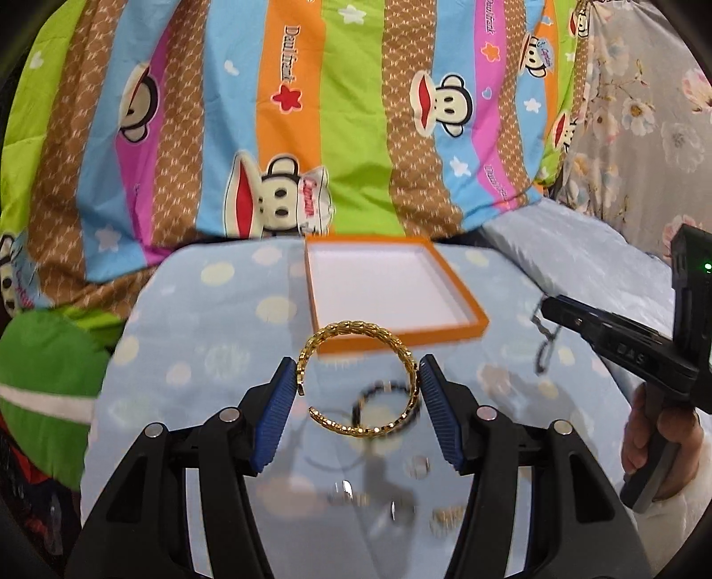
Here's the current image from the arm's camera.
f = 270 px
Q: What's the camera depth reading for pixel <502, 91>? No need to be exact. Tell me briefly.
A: 601 millimeters.
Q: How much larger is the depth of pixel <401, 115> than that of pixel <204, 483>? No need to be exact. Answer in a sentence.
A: It's 491 millimeters deeper.
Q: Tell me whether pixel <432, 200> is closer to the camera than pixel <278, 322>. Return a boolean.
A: false
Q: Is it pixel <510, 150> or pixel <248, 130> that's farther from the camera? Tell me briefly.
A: Pixel <510, 150>, by depth.
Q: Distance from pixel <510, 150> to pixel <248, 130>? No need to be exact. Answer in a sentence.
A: It's about 744 millimeters.
